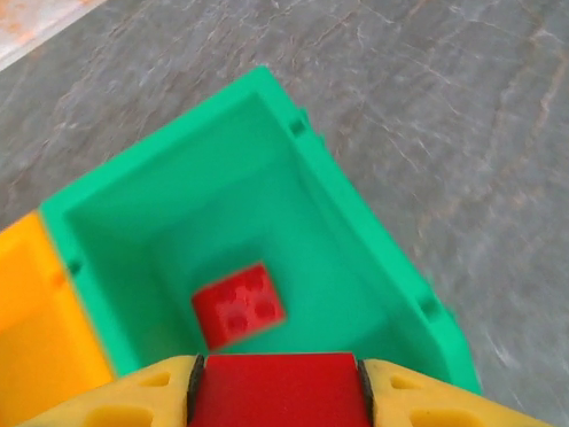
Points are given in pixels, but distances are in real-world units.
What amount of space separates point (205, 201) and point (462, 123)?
15.8 cm

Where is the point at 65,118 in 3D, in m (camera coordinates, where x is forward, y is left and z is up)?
(0.300, 0.147, 0.064)

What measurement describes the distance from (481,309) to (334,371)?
0.620 ft

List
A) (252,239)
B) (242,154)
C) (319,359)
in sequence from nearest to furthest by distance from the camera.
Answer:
(319,359), (242,154), (252,239)

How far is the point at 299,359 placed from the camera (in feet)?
0.259

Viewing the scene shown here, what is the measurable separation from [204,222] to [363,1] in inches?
6.88

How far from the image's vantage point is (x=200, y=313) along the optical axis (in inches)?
9.55

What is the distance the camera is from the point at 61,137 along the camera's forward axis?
298 mm

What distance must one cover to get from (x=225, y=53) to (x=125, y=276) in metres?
0.162

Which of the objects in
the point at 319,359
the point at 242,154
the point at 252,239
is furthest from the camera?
the point at 252,239

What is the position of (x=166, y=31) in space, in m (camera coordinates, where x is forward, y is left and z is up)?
(0.306, 0.081, 0.125)

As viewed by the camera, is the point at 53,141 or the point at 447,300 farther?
the point at 53,141

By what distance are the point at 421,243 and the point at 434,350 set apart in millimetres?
83

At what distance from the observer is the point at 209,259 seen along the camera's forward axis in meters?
0.260

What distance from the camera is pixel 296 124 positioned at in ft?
0.628

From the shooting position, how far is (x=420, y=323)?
172 mm

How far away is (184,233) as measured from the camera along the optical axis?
0.870ft

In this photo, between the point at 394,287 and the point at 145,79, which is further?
the point at 145,79

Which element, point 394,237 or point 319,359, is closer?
point 319,359

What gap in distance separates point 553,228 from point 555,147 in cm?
4.7

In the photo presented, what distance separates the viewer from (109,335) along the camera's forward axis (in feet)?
0.589

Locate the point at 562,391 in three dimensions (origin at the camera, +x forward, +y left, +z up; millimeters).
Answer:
(225, -140, -90)

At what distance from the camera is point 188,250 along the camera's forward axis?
26.3 cm
